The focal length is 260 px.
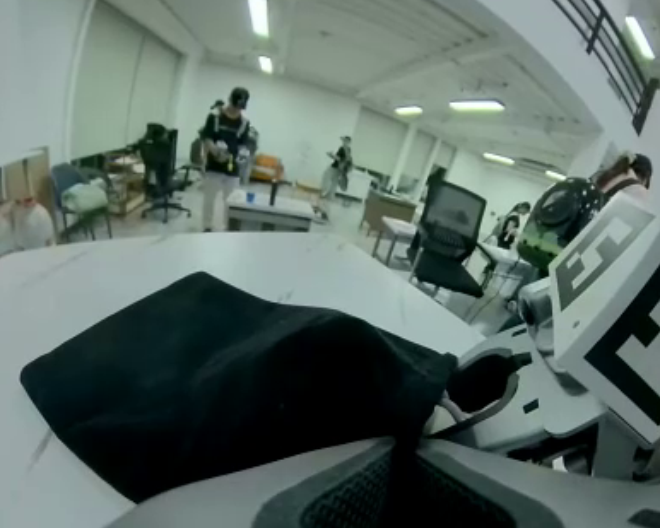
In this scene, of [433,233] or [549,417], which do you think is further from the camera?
[433,233]

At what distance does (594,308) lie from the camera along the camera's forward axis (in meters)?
0.06

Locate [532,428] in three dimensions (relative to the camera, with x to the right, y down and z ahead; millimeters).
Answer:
(82, 68, 72)

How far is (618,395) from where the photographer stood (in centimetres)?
4.6

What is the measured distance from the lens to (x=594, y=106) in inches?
64.11

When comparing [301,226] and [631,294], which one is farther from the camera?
[301,226]

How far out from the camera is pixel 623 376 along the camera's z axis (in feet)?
0.15

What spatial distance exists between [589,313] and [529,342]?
0.08m

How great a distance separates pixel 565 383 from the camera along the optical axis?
0.07 m

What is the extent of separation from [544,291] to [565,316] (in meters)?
0.04

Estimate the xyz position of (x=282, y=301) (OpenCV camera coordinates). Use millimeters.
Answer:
(-64, 49, 352)

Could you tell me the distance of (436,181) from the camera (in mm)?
1706

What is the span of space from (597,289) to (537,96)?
3954 mm

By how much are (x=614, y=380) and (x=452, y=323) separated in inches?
14.38

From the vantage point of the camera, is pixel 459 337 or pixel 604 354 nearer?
pixel 604 354

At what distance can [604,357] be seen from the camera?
5.2 cm

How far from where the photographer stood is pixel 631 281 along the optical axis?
5.0 centimetres
